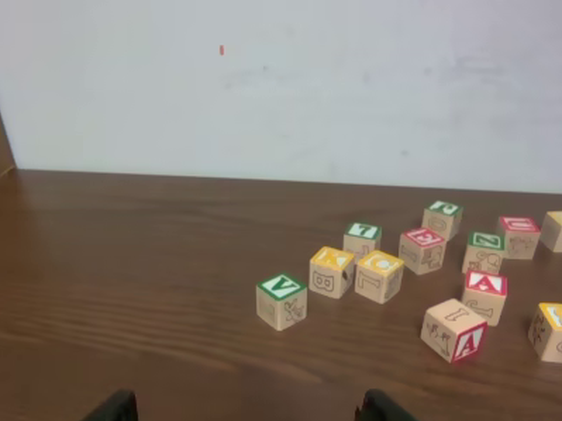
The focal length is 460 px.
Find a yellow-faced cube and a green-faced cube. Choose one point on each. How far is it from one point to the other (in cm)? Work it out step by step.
Yellow-faced cube: pixel (379, 266), depth ≈ 38.2 cm
Green-faced cube: pixel (279, 290), depth ≈ 35.9 cm
Gap in the image plane ≈ 8.7 cm
Depth gap = 38.2 − 35.9 = 2.3 cm
Distance = √(gap in the image plane² + depth gap²) = √(8.7² + 2.3²) = 9.0 cm
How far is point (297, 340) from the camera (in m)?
0.355
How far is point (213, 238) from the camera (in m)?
0.498
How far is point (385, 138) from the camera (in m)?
0.571
